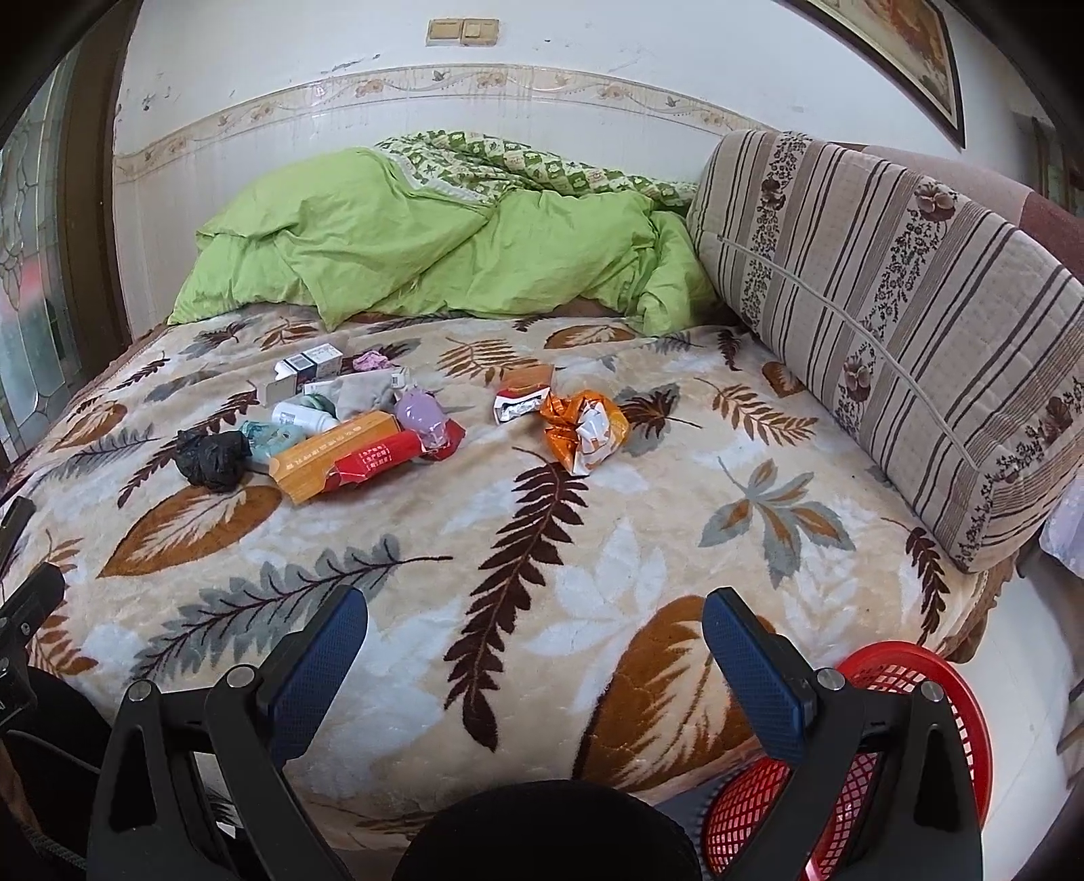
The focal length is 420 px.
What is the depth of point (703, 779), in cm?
17.2
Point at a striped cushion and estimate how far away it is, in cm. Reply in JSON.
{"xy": [874, 319], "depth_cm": 34.1}
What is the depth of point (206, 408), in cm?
37.6
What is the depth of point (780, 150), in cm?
40.8
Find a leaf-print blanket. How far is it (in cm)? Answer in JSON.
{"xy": [536, 600], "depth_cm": 23.2}
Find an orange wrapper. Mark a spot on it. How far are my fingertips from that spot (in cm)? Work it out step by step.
Where the fingertips would meet: pixel (538, 582), depth ≈ 12.9 cm
Orange wrapper: pixel (589, 426), depth ≈ 31.6 cm
Ahead = object depth − fingertip depth = 31.6 − 12.9 = 18.7 cm
Right of the fingertips ≈ 4.0 cm
Down from the fingertips ≈ -6.8 cm
Straight-line distance = √(ahead² + right² + down²) = √(18.7² + 4.0² + (-6.8)²) = 20.3 cm
